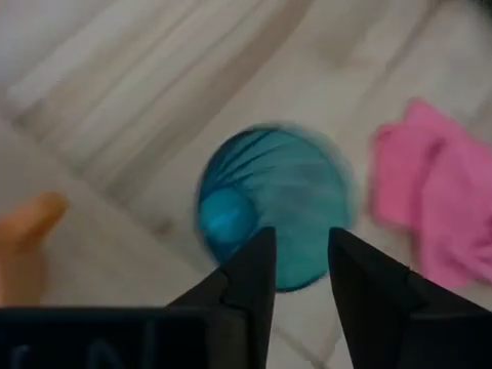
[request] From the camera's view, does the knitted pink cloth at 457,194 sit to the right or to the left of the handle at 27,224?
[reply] Right.
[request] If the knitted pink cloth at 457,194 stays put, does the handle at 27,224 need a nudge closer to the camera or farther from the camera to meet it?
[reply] Farther.
